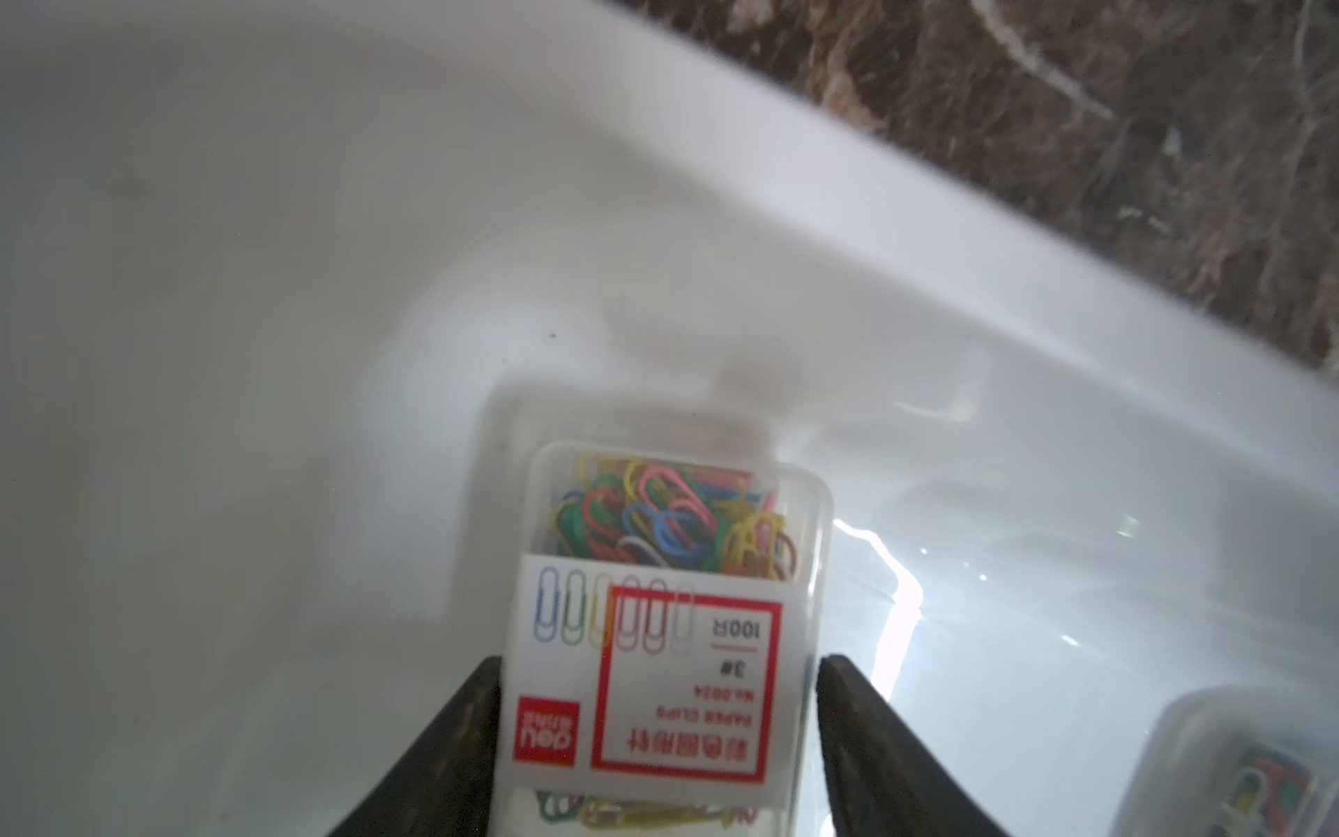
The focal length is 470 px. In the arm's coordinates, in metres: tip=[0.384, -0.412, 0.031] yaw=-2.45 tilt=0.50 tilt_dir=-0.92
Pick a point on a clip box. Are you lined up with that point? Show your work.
Clip box: pixel (668, 616)
Where the gripper would land: (664, 682)
Gap right in the picture ≈ 0.000 m
Gap up in the picture ≈ 0.019 m
Picture right, in the arm's axes = (cos(yaw), sin(yaw)) = (cos(-2.45), sin(-2.45)) = (-0.770, -0.638)
Picture up, in the arm's axes = (-sin(yaw), cos(yaw)) = (0.638, -0.770)
Move = gap right × picture right + gap up × picture up = 0.000 × (-0.770, -0.638) + 0.019 × (0.638, -0.770) = (0.012, -0.015) m
Goal = tip + move = (0.384, -0.412) + (0.012, -0.015) = (0.396, -0.427) m
Distance to move = √(0.012² + (-0.015)²) = 0.019 m
Lined up (within 0.02 m)? 0.019 < 0.02, so yes
